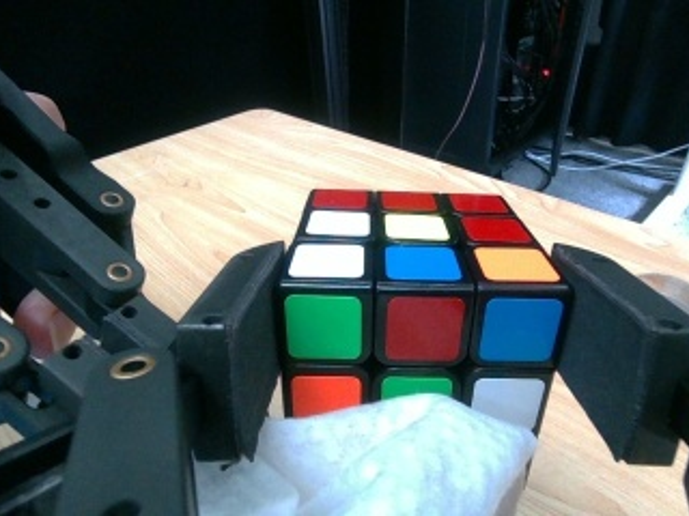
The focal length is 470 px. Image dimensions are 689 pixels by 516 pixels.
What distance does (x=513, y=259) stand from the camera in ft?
0.274

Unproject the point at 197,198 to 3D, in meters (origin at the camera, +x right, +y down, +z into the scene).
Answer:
(-0.139, -0.056, 0.452)

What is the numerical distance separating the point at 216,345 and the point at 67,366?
0.038 m

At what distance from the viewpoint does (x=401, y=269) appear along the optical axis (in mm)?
80

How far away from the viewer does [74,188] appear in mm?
110

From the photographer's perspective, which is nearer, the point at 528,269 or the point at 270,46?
the point at 528,269

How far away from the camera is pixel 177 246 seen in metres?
0.385

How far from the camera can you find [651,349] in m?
0.061

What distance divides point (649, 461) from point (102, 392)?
77 mm

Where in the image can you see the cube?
[420,291]

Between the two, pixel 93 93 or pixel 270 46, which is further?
pixel 270 46

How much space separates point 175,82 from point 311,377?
46.27 inches

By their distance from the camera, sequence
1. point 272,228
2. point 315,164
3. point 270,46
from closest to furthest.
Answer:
point 272,228 → point 315,164 → point 270,46

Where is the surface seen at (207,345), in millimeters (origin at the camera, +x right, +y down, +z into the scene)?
(-18, 11, 62)

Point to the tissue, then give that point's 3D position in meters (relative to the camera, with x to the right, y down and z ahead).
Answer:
(399,452), at (0.009, 0.033, 0.080)

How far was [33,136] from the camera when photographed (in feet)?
0.359

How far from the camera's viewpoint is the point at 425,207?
0.107m

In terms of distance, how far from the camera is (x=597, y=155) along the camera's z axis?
1793 mm

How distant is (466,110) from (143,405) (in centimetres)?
153.0
